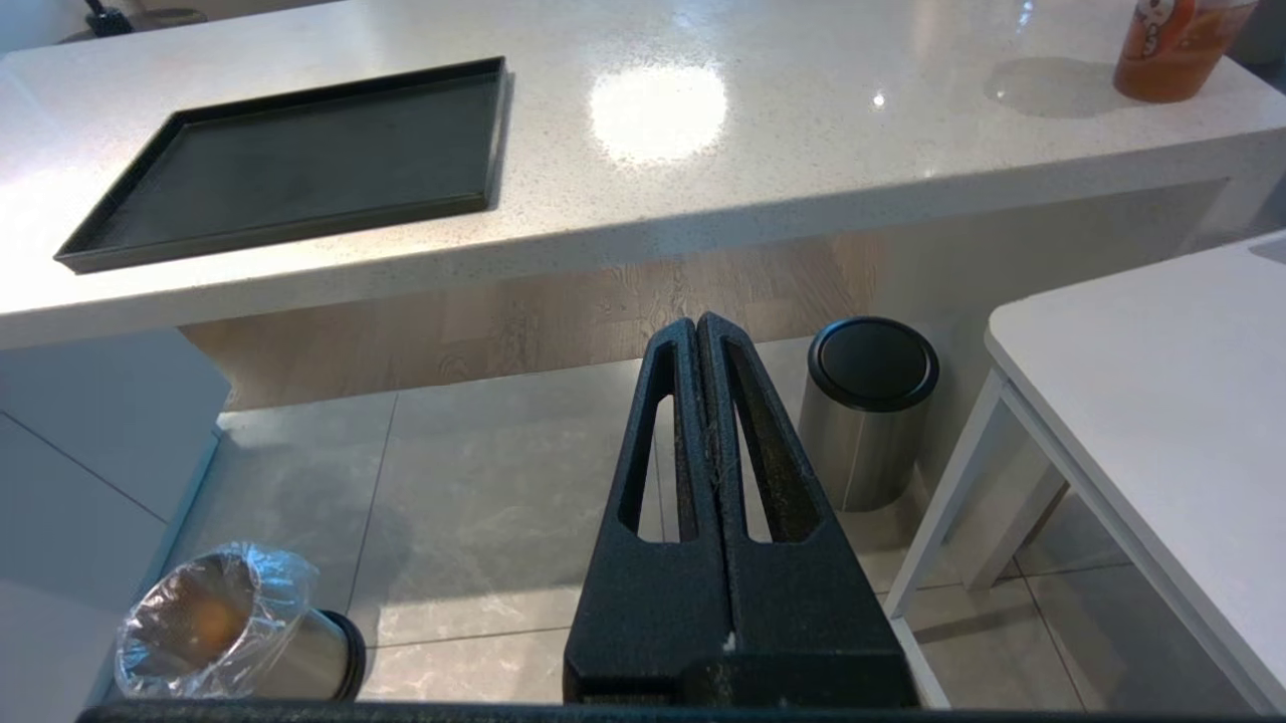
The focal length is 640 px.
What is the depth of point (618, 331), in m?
1.54
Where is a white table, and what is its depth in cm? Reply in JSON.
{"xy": [1155, 401], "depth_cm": 43.4}
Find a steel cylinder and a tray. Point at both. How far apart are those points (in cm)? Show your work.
Steel cylinder: at (869, 412), depth ~ 97.9 cm
Tray: at (130, 235), depth ~ 54.3 cm
Difference across the image ~ 80.8 cm
Depth difference = 97.9 - 54.3 = 43.6 cm
Total distance = sqrt(difference across the image**2 + depth difference**2) = sqrt(80.8**2 + 43.6**2) = 91.8 cm
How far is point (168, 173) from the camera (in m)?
0.60
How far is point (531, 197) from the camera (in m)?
0.51
